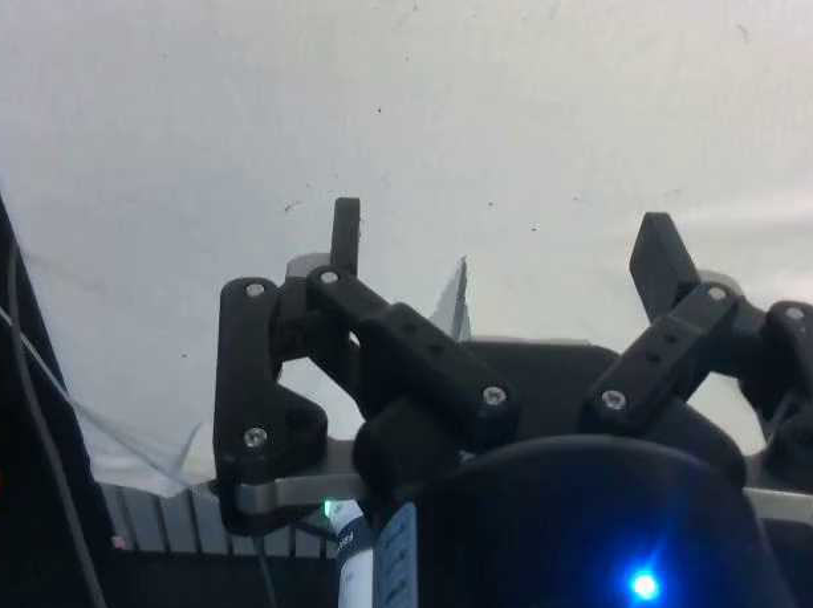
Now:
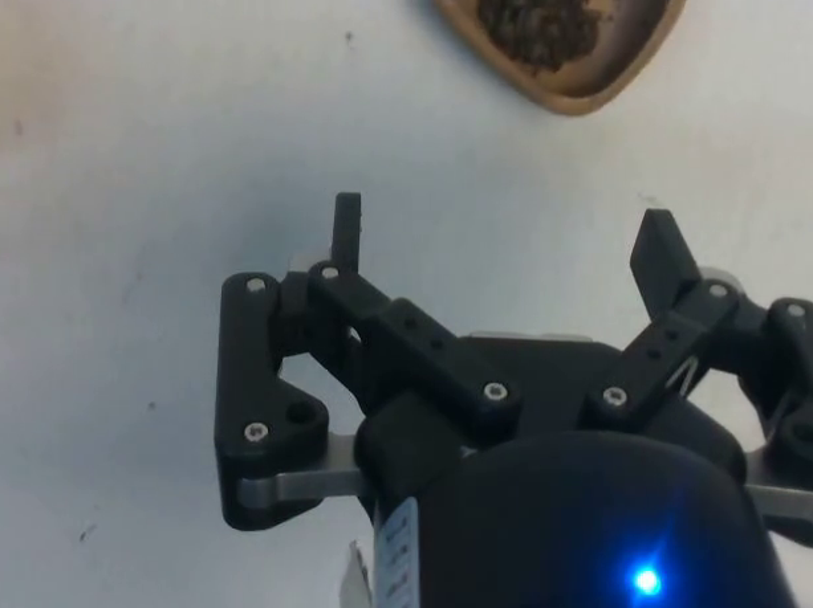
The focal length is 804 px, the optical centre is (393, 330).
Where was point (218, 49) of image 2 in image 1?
out of view
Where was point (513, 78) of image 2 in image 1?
out of view
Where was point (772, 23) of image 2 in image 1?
out of view
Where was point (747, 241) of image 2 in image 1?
[798, 76]
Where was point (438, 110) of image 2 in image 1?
out of view
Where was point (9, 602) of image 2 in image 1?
[209, 258]
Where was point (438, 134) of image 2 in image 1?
out of view
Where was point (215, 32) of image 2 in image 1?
out of view
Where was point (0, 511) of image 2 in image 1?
[239, 178]
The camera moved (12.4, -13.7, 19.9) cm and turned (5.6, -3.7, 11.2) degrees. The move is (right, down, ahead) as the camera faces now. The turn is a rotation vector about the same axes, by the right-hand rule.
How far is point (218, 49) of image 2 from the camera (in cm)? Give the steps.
Same point in image 1: out of view, so can't triangulate
Depth ≈ 29.6 cm
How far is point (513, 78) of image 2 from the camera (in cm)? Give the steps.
Same point in image 1: out of view, so can't triangulate
Depth ≈ 29.7 cm
